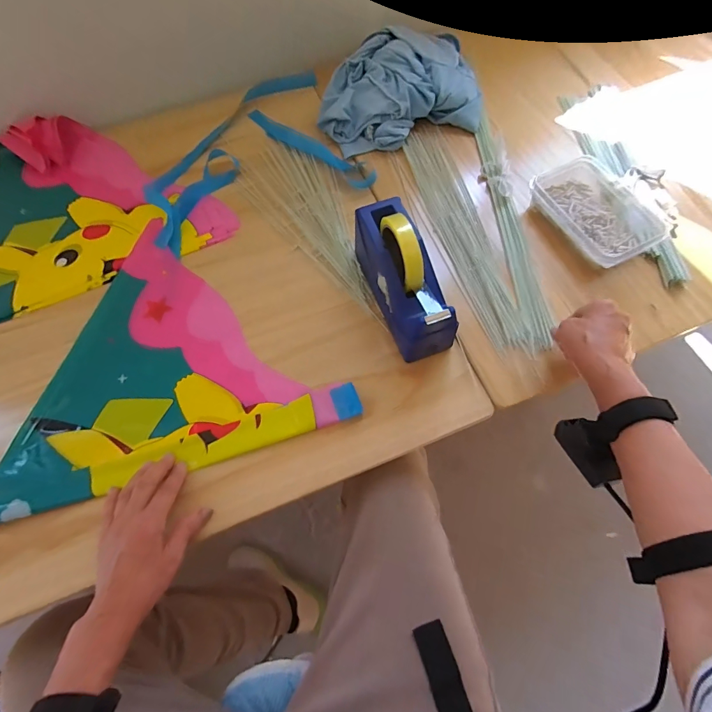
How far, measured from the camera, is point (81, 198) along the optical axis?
63.3 cm

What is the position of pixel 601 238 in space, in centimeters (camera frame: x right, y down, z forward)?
(35.8, -17.2, 54.6)

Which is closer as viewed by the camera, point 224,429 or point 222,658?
point 224,429

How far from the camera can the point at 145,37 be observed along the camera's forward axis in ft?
2.872

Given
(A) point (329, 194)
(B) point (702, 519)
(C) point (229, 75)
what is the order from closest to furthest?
(B) point (702, 519) → (A) point (329, 194) → (C) point (229, 75)

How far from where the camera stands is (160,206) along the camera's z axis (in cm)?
60.0

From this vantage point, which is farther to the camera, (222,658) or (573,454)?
(222,658)

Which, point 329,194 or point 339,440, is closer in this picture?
point 339,440

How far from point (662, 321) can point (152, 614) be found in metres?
0.843

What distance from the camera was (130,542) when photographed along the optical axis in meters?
0.376

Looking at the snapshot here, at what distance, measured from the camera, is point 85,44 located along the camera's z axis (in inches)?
32.86

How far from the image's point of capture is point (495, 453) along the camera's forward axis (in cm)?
94.9

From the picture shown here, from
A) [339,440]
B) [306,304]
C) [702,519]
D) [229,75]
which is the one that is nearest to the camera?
[702,519]

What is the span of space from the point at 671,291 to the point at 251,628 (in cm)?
85.9

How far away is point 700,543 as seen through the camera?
0.273m

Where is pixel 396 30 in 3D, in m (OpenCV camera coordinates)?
(0.075, -0.602, 0.694)

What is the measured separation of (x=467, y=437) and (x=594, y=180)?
0.635 m

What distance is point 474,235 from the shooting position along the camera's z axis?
0.577 metres

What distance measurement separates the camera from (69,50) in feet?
2.714

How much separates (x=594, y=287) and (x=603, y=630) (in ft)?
2.193

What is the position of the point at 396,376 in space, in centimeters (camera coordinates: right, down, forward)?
(5.6, 2.8, 51.3)

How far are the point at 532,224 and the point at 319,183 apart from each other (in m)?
0.359

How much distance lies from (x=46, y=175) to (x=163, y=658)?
2.677ft
